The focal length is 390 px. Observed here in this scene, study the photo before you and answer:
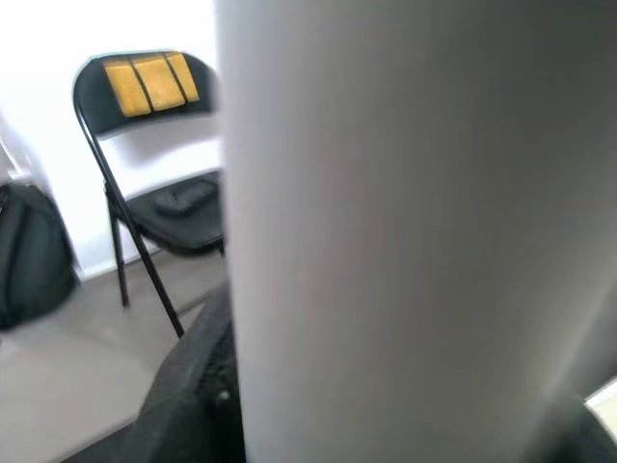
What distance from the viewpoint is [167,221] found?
2.853 ft

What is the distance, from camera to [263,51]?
0.042 m

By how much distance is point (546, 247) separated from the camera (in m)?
0.048

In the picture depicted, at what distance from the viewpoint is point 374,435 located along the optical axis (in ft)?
0.206

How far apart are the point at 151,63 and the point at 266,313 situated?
1033 millimetres

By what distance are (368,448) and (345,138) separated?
51 mm

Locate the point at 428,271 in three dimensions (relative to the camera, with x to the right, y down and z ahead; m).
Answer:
(0.016, 0.005, 0.048)

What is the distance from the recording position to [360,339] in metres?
0.054

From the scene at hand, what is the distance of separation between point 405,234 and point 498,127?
16 millimetres

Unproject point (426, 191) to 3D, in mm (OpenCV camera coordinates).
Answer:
(14, -5, 45)

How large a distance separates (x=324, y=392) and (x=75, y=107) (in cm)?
100.5

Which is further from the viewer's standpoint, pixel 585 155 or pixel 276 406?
pixel 276 406

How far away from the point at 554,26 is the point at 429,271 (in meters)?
0.029

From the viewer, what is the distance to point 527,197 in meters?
0.044

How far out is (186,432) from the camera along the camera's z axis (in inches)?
2.49

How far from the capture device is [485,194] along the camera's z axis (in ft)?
0.145

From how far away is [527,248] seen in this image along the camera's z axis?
0.047 meters

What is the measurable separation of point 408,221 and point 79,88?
1034mm

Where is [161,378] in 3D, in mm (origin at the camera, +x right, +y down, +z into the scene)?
(-26, 27, 72)
